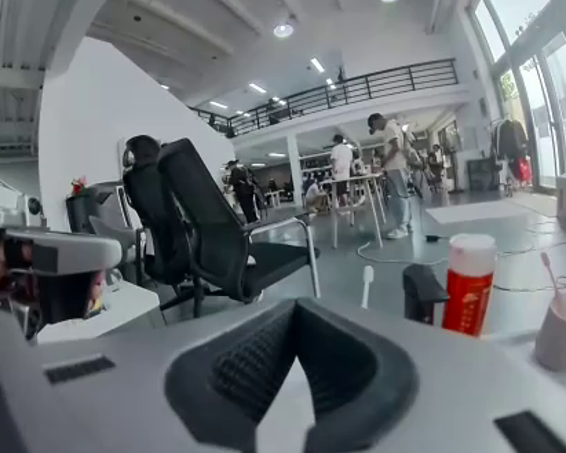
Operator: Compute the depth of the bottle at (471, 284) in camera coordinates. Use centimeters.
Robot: 19.0
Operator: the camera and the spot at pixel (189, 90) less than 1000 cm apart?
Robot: yes
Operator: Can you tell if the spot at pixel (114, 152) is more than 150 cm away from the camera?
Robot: yes
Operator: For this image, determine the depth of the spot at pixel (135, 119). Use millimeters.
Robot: 2716
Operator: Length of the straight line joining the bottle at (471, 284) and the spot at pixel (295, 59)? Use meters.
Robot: 7.263
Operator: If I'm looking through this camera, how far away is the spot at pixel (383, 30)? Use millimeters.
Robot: 3942
